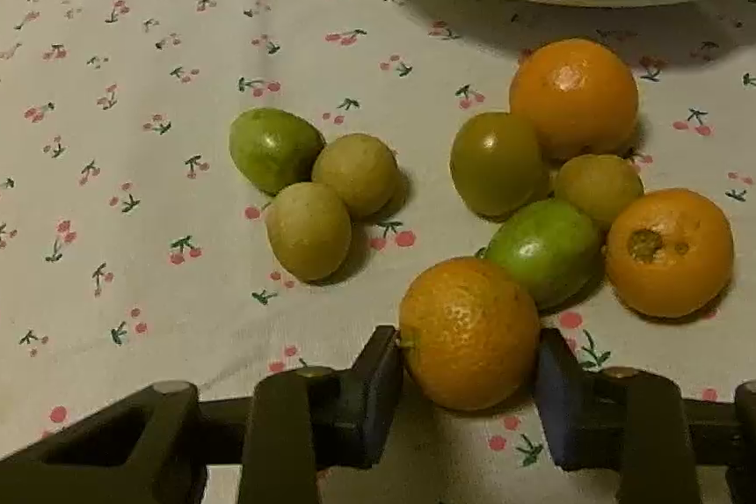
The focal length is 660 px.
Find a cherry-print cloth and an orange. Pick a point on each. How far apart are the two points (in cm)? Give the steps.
Cherry-print cloth: pixel (20, 230), depth ≈ 20.8 cm
Orange: pixel (469, 325), depth ≈ 14.6 cm
Difference across the image ≈ 17.3 cm
Depth difference = 20.8 - 14.6 = 6.2 cm
Straight-line distance = sqrt(difference across the image^2 + depth difference^2) = sqrt(17.3^2 + 6.2^2) = 18.4 cm
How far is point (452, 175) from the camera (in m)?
0.202
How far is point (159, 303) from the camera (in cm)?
18.5
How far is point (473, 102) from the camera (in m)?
0.246
